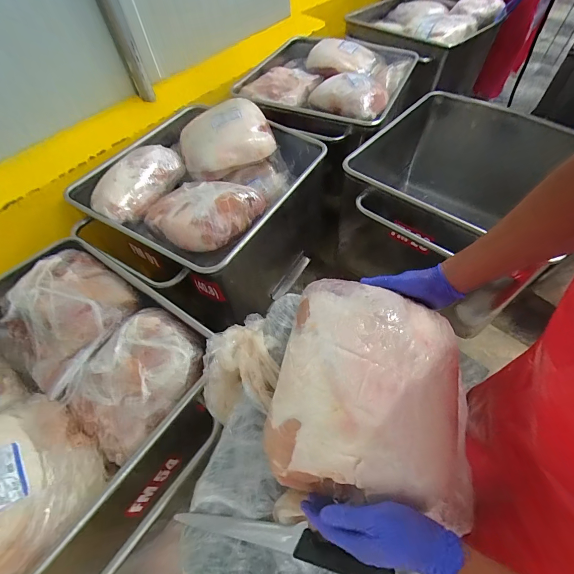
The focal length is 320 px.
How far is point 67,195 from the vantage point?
1.02 metres

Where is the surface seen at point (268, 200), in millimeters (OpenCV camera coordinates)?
(-60, -278, 1024)

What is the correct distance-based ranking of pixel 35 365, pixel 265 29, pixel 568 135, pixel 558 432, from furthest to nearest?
pixel 265 29
pixel 568 135
pixel 35 365
pixel 558 432

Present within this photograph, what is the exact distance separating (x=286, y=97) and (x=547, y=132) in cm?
96.1

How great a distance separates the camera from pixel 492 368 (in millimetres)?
1315

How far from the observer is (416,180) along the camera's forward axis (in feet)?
4.97

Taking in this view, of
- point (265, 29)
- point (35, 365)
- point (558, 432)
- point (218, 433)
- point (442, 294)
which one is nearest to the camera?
point (558, 432)

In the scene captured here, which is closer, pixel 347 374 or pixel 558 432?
pixel 558 432

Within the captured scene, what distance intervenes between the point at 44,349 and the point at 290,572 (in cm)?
70.7

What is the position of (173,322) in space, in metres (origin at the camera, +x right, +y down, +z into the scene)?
(-0.273, 0.085, 0.769)

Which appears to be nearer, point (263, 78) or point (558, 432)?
point (558, 432)

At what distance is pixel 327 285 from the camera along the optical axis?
53.7 centimetres

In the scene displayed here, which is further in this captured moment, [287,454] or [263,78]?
[263,78]

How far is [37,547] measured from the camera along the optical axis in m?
0.55

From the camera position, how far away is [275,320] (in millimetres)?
674

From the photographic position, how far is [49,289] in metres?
0.81

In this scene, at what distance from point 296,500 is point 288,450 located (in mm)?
143

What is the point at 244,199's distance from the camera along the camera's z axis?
0.93 meters

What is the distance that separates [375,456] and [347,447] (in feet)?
0.12

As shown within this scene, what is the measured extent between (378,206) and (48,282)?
975 mm

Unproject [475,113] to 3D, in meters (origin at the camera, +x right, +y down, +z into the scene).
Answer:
(0.728, -0.670, 1.234)

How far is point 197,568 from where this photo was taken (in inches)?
18.49

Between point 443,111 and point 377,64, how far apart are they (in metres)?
0.37
